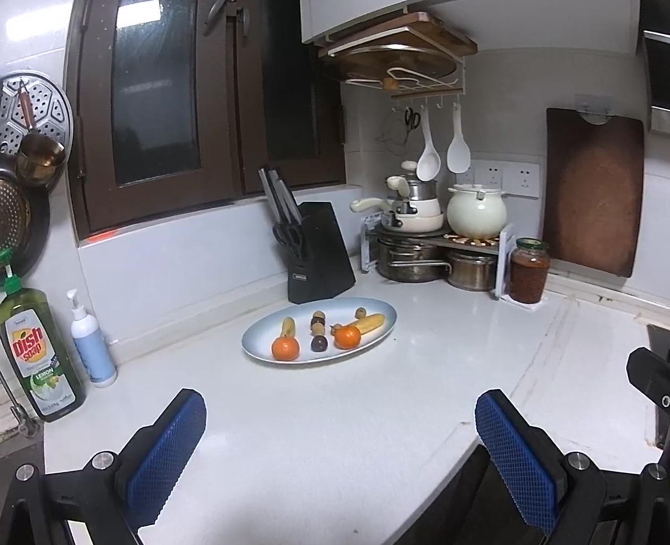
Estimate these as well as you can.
In camera coordinates, the spot at pixel (124,157) has a depth of 53.9 centimeters.
The spot at pixel (425,182) is at a depth of 81.4 centimeters.
The spot at pixel (158,304) and the spot at pixel (271,116) sit about 53.9 centimeters from each other.
